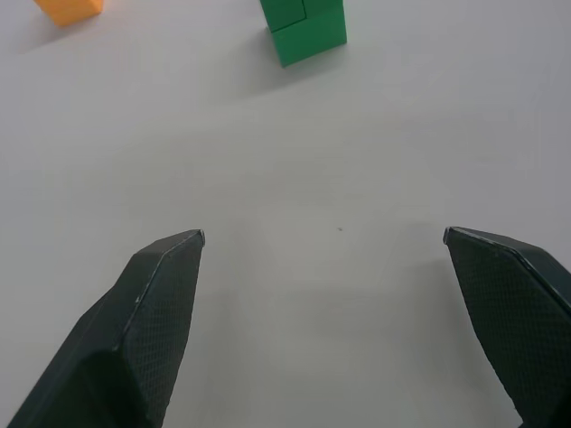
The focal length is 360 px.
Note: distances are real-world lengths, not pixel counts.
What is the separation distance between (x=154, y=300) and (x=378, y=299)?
5.9cm

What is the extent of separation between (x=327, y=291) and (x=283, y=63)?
10.1 centimetres

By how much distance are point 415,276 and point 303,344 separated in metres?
0.04

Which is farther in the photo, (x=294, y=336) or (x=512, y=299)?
(x=294, y=336)

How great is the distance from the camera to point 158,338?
0.218 ft

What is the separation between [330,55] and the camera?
14.9 cm

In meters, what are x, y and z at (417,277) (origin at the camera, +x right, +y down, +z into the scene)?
(0.036, 0.017, 0.097)

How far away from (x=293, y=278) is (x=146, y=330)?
0.05m

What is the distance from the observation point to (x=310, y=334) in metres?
0.10

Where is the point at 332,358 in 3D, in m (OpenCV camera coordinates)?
(0.012, 0.038, 0.094)

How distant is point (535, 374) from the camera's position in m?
0.06

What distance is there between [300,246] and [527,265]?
0.197 feet

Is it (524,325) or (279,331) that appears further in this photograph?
(279,331)

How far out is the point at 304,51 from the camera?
0.493 feet

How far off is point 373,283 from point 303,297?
0.02 meters

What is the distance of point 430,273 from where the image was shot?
97mm

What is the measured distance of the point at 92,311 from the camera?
0.205 feet

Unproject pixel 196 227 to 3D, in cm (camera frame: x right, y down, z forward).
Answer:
(-3.0, 0.5, 12.0)

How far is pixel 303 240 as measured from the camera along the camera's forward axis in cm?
11.2

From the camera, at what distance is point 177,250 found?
7.9cm

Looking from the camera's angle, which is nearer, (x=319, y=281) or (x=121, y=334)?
(x=121, y=334)
